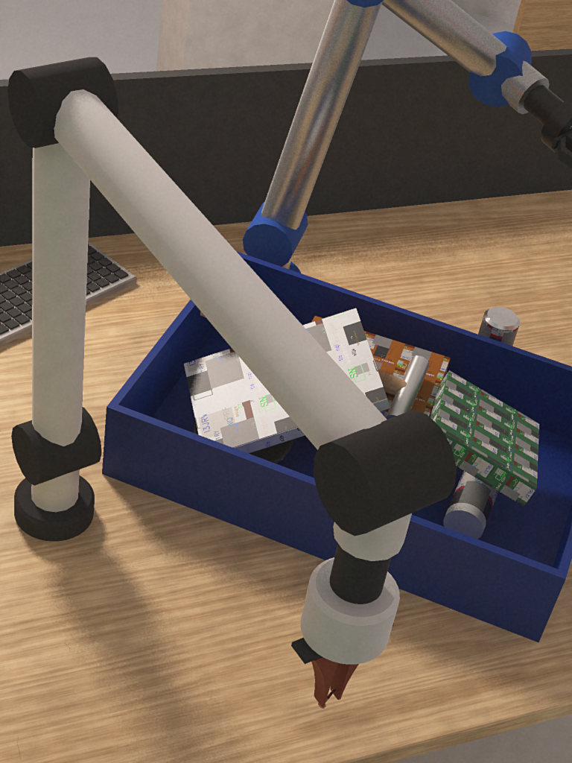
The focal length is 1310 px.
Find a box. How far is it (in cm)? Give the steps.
Position in the image: (488, 437)
Edge pixels: (433, 406), (537, 468)
Apparent size = sqrt((537 - 433)**2 + (468 - 406)**2) = 121 px
Actual size ~ 15.2 cm
Distance from the camera = focal length * actual size / apparent size = 1310 * 15.2 / 121 = 164.6 cm
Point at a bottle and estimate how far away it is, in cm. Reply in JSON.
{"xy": [470, 507], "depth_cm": 169.7}
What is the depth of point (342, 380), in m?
1.04
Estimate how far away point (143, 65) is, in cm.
442.6
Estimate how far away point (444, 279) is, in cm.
217.5
